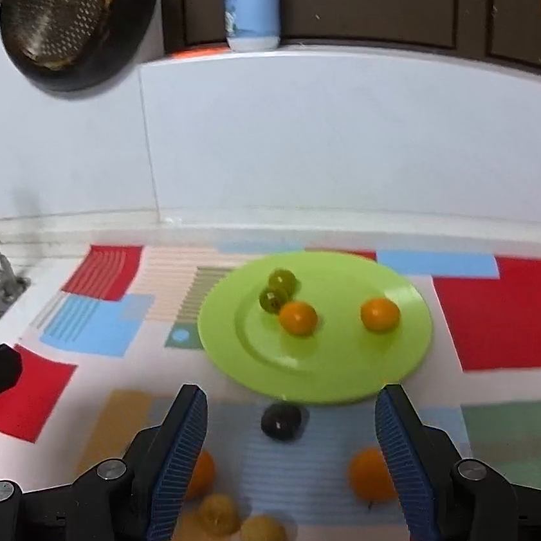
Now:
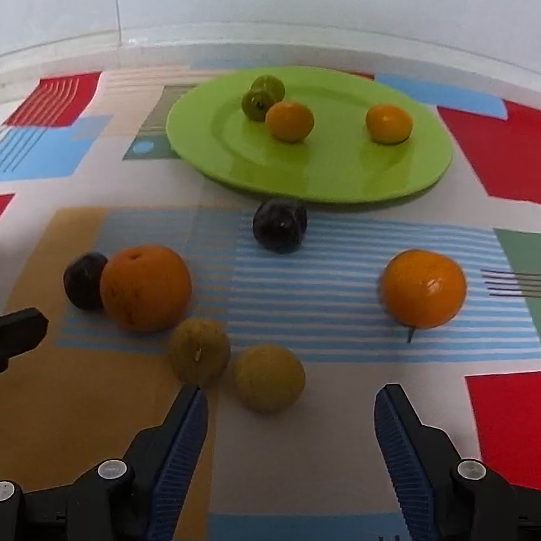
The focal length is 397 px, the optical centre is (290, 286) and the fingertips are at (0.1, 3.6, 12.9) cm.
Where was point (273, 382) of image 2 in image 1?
[269, 538]
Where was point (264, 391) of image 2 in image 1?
out of view
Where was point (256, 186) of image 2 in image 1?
[268, 389]
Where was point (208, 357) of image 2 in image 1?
[223, 521]
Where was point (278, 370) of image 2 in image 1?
[271, 532]
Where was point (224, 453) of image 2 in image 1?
out of view
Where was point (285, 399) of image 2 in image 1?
out of view
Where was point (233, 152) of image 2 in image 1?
[252, 348]
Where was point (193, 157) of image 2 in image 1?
[220, 352]
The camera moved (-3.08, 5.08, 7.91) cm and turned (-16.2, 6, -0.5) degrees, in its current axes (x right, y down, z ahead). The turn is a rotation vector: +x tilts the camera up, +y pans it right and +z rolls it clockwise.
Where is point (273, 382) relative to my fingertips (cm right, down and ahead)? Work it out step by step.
Match in image 1: (269, 538)
Lens distortion: too large to triangulate
Depth by eye ~ 14.5 cm
Right of the camera = (x - centre x) * depth / focal length = (273 - 290) * 14.5 / 397 = -0.6 cm
Down from the camera = (y - centre y) * depth / focal length = (382 - 286) * 14.5 / 397 = 3.5 cm
Offset = (right, down, depth) - fingertips = (-0.6, 3.5, 14.5) - (0.1, 3.6, 12.9) = (-0.7, -0.1, 1.6) cm
If I closed now, would that point be between the fingertips? no
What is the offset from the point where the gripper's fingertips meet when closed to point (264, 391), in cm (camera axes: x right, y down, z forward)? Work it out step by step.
Match in image 1: out of view, so can't triangulate
Depth by eye ~ 14.5 cm
Right of the camera = (x - centre x) * depth / focal length = (264 - 290) * 14.5 / 397 = -0.9 cm
Down from the camera = (y - centre y) * depth / focal length = (391 - 286) * 14.5 / 397 = 3.8 cm
Offset = (right, down, depth) - fingertips = (-0.9, 3.8, 14.5) - (0.1, 3.6, 12.9) = (-1.0, 0.2, 1.6) cm
If I closed now, would that point be between the fingertips? maybe
